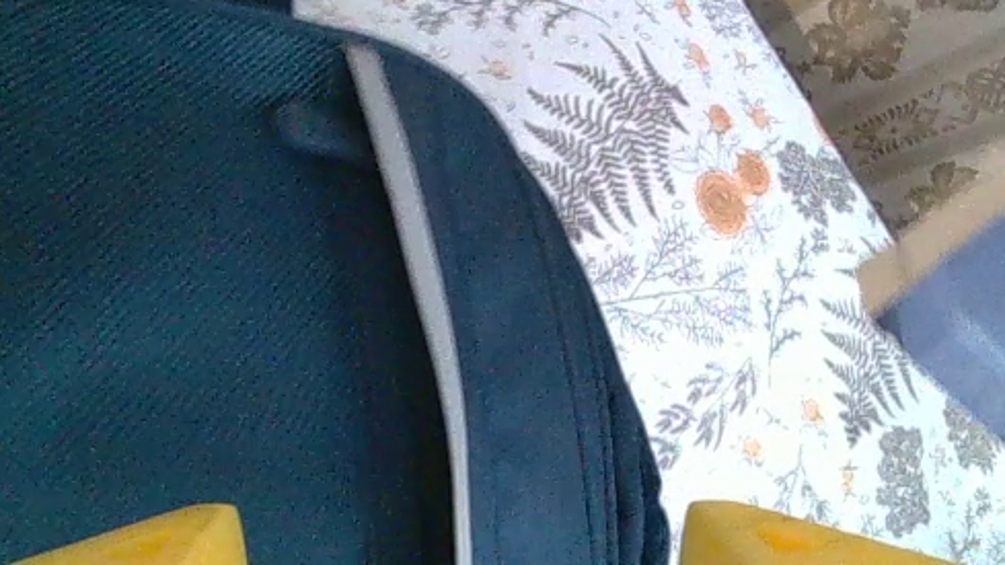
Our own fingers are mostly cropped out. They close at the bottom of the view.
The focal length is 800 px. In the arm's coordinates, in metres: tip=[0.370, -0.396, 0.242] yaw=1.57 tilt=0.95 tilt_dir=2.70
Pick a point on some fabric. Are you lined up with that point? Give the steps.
Fabric: at (196, 286)
Where the gripper would land if lowered straight down: (252, 551)
Error right in the image ≈ -0.016 m
Error up in the image ≈ 0.055 m
Image right, in the arm's axes = (cos(yaw), sin(yaw)) = (cos(1.57), sin(1.57)) = (0.001, 1.000)
Image up, in the arm's axes = (-sin(yaw), cos(yaw)) = (-1.000, 0.001)
Move = error right × image right + error up × image up = -0.016 × (0.001, 1.000) + 0.055 × (-1.000, 0.001) = (-0.055, -0.016) m
Target = tip + move = (0.370, -0.396) + (-0.055, -0.016) = (0.315, -0.412) m
Length of the move = √((-0.055)² + (-0.016)²) = 0.057 m
Lined up (within 0.02 m)? 0.057 ≥ 0.02, so no
